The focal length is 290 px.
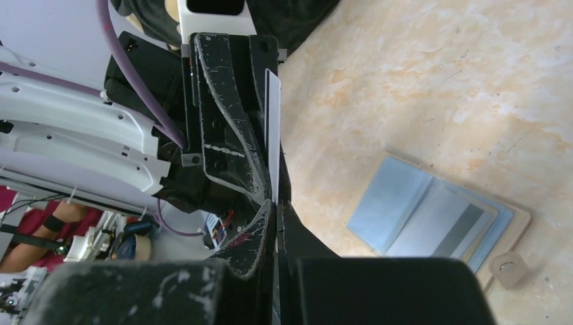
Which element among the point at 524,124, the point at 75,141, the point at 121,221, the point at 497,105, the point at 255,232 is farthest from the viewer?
the point at 121,221

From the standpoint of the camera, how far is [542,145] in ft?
0.778

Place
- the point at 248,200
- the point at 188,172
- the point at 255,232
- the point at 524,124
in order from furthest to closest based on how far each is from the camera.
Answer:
the point at 248,200
the point at 188,172
the point at 524,124
the point at 255,232

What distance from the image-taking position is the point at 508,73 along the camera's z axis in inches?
10.91

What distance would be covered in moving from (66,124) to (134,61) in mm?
144

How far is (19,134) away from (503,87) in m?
0.526

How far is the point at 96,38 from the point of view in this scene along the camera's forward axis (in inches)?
23.59

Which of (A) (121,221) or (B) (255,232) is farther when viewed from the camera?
(A) (121,221)

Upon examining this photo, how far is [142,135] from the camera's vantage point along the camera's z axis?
0.325m

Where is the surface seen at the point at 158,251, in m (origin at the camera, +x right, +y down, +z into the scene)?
(-0.329, 0.222, 0.744)

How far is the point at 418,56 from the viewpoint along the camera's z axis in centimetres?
36.4

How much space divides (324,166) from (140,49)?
0.875 feet

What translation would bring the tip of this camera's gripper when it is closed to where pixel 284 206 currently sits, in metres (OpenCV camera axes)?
(0.003, -0.002, -0.020)

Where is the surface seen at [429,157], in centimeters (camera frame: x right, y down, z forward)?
(15.0, -0.7, 30.6)

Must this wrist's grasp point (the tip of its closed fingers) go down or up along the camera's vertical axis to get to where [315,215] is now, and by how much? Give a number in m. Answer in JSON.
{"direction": "down", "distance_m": 0.049}

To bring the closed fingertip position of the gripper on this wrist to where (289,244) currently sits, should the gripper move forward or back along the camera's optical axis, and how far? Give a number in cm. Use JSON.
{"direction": "back", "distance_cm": 6.1}

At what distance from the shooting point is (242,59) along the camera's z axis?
204 millimetres

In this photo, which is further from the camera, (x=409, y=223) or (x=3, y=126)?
(x=3, y=126)

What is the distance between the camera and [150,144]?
33.4 centimetres

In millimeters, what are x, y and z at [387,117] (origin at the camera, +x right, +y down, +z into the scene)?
(126, -59, 366)

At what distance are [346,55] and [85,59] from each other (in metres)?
0.542

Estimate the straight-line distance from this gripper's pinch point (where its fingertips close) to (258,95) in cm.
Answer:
8.5

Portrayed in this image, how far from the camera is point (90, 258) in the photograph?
1228 mm

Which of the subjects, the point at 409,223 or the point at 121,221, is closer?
the point at 409,223

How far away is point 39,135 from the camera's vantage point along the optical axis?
0.351 metres

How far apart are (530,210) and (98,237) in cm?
143.0

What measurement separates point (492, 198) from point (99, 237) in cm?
140.3
